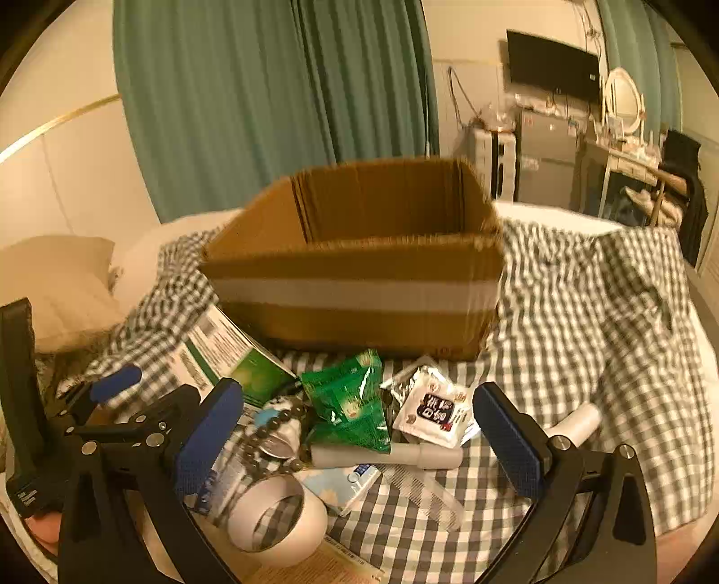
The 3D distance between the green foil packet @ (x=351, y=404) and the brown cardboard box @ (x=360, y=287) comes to 0.088 m.
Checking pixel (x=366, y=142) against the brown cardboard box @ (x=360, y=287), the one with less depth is the brown cardboard box @ (x=360, y=287).
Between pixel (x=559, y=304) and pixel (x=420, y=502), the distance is 0.287 m.
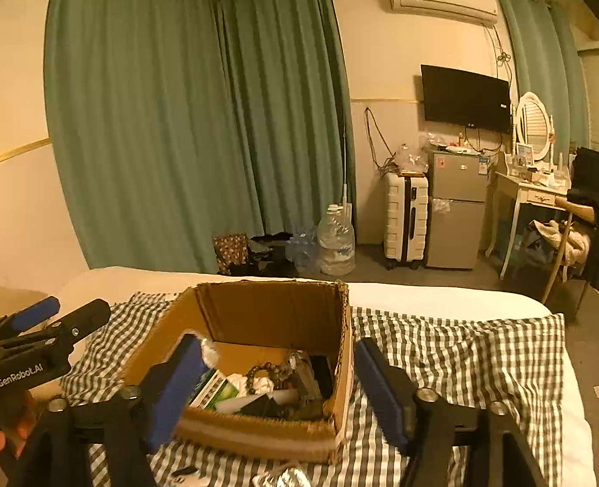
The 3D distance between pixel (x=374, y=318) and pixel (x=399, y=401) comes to 0.427 m.
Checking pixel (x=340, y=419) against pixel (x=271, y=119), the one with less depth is pixel (x=340, y=419).
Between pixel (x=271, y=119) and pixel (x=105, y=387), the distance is 2.093 m.
